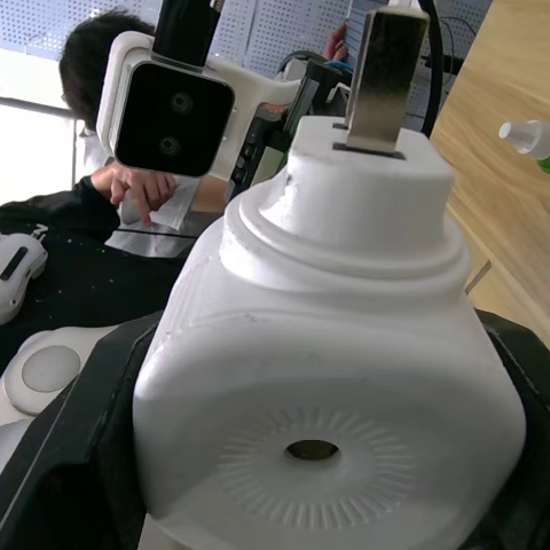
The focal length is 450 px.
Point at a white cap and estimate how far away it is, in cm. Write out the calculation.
Position in the image: (535, 138)
Endpoints: (527, 153), (532, 120)
Size in the image = √((532 − 527)² + (153 − 120)²) = 33 px
Real size ≈ 2.5 cm
Depth = focal length × real size / size in the image = 450 × 2.5 / 33 = 34.1 cm
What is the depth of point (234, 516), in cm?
7.3
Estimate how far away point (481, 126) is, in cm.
50.8
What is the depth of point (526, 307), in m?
0.399
